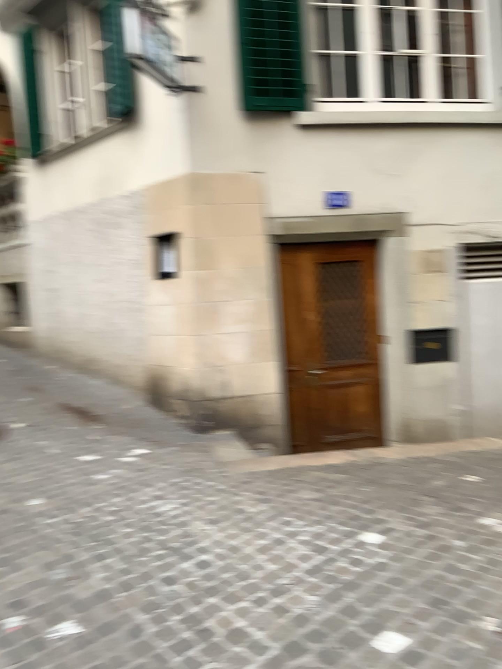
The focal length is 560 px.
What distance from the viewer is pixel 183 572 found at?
100 inches

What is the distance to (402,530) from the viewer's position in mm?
2863

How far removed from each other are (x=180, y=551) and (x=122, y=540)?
346 mm

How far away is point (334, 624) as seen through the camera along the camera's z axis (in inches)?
83.3

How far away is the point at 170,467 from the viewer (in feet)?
13.2

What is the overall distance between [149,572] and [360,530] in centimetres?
108

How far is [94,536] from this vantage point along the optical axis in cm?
296

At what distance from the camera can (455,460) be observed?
407cm

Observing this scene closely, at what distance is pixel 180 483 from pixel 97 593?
4.21 ft

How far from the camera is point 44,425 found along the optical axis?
497 cm

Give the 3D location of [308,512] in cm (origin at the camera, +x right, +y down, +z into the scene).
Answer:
(33, 104, 315)

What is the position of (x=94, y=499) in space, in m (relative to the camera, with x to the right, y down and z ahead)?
(-0.96, 1.06, 3.44)

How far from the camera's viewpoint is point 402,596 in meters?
2.27

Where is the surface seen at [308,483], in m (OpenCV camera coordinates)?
(0.38, 1.01, 3.63)

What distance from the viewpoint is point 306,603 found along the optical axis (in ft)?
7.41
